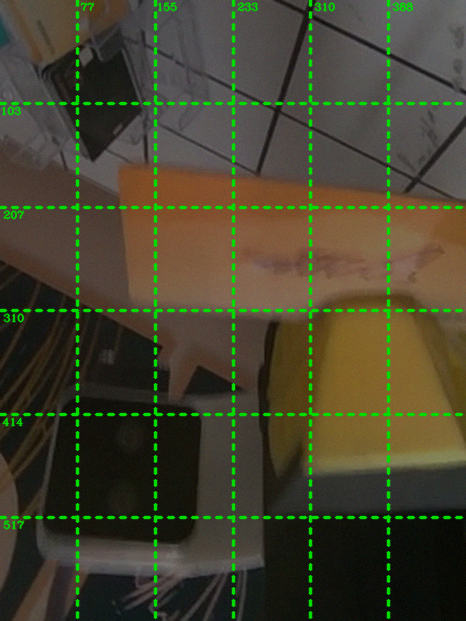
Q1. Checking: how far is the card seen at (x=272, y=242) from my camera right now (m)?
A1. That's 0.106 m.

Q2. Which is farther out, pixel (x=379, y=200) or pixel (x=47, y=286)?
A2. Pixel (x=47, y=286), I'd say.

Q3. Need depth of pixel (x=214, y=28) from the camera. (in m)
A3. Estimated at 0.384 m.

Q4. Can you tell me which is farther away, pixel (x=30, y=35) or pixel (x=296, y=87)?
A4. The more distant is pixel (x=296, y=87).

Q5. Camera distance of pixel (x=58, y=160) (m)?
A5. 0.737 m.

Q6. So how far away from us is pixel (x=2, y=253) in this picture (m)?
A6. Depth: 0.764 m.

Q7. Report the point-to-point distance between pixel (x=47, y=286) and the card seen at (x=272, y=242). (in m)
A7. approx 0.689 m

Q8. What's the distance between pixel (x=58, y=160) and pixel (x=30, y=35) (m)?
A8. About 0.415 m apart.

